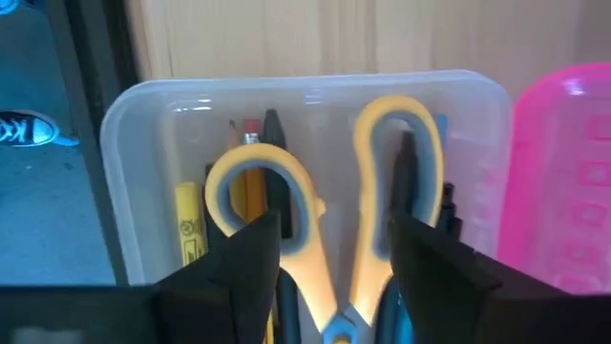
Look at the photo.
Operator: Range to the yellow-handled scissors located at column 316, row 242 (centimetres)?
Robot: About 12.1 centimetres.
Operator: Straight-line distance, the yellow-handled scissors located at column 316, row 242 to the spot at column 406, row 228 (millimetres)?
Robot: About 44 millimetres.
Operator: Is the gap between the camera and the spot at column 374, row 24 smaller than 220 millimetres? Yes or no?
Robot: Yes.
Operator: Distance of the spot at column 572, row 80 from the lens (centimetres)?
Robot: About 14.0 centimetres.
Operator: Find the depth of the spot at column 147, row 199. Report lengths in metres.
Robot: About 0.132 metres.
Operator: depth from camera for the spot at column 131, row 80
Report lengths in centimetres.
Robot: About 11.8 centimetres.
